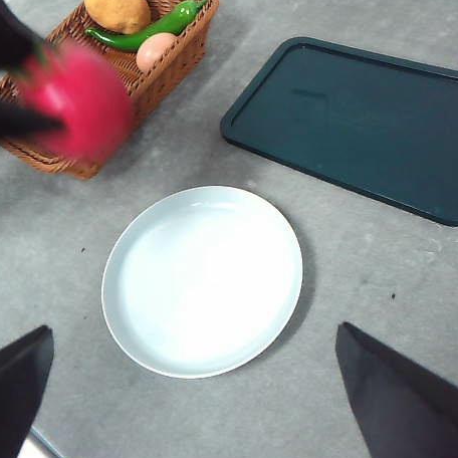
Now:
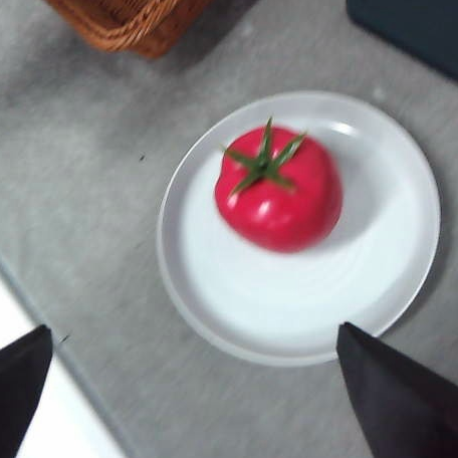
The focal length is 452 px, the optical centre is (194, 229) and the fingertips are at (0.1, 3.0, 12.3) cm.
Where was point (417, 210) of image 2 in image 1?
[286, 254]
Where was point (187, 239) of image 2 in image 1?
[125, 301]
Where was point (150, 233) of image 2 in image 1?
[94, 305]
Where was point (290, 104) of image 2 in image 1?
[191, 196]
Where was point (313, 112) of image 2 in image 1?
[208, 200]
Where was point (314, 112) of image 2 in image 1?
[209, 200]
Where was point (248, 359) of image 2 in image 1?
[185, 383]
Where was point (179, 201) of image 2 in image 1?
[116, 274]
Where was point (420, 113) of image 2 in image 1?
[279, 193]
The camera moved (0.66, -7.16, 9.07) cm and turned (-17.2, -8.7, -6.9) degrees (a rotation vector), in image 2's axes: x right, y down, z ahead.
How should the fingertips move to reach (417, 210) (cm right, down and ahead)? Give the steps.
Match in image 1: (286, 254)
Lens distortion: small
With the camera's turn undone = (286, 254) rotated by (17.2, 8.7, 6.9) degrees = (369, 130)
Shift in y = 130 − 210 = -80 px
Pixels from centre = 130 − 229 = -99 px
Depth = (focal length × move down − pixels from centre × move ahead) ÷ shift = (452 × (-7.16) − (-99) × 9.07) ÷ (-80) = (-3236.32 − (-897.93)) ÷ (-80) = -2338.39 ÷ (-80) = 29.2 cm
Right of the camera = (x − centre x) × depth ÷ focal length = (417 − 194) × 29.2 ÷ 452 = 14.4 cm
Down from the camera = (y − centre y) × depth ÷ focal length = (210 − 229) × 29.2 ÷ 452 = -1.2 cm
From the fingertips = (right, down, depth) − fingertips = (14.4, -1.2, 29.2) − (0.1, 3.0, 12.3) = (14.3, -4.2, 16.9) cm
Would closing now pinch that exact spot? no
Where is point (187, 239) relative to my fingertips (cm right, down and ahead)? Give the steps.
Match in image 1: (125, 301)
Lens distortion: small
With the camera's turn undone = (125, 301) rotated by (17.2, 8.7, 6.9) degrees = (195, 160)
Shift in y = 160 − 239 = -79 px
Pixels from centre = 160 − 229 = -69 px
Depth = (focal length × move down − pixels from centre × move ahead) ÷ shift = (452 × (-7.16) − (-69) × 9.07) ÷ (-79) = (-3236.32 − (-625.83)) ÷ (-79) = -2610.49 ÷ (-79) = 33.0 cm
Right of the camera = (x − centre x) × depth ÷ focal length = (187 − 194) × 33.0 ÷ 452 = -0.5 cm
Down from the camera = (y − centre y) × depth ÷ focal length = (239 − 229) × 33.0 ÷ 452 = 0.7 cm
From the fingertips = (right, down, depth) − fingertips = (-0.5, 0.7, 33.0) − (0.1, 3.0, 12.3) = (-0.6, -2.3, 20.7) cm
Would closing now pinch that exact spot? no
